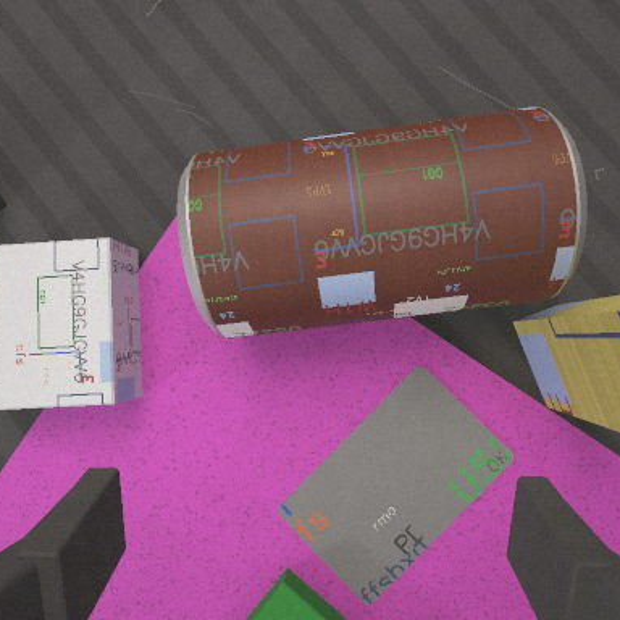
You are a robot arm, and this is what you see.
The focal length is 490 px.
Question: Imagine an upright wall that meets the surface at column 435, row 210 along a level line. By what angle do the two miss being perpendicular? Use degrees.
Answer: about 8 deg

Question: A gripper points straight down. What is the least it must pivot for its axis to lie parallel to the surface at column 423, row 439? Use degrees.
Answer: about 90 deg

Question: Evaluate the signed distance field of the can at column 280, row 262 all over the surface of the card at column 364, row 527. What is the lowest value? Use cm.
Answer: about 2.9 cm

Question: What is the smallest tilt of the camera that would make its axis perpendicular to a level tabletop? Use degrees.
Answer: about 6 deg

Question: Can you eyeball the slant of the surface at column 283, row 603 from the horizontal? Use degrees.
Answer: about 1 deg

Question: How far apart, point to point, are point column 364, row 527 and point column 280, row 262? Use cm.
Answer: about 12.1 cm

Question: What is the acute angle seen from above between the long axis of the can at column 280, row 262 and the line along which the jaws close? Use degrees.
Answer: about 8 deg

